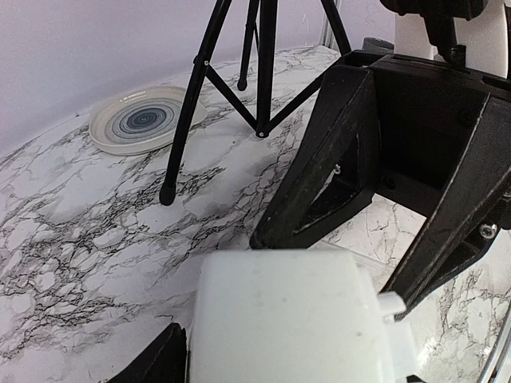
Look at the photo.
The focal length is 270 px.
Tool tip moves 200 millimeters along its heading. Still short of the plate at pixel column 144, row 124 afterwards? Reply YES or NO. YES.
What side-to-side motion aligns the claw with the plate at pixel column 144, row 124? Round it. 7 inches left.
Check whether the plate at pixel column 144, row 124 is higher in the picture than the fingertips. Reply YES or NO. YES.
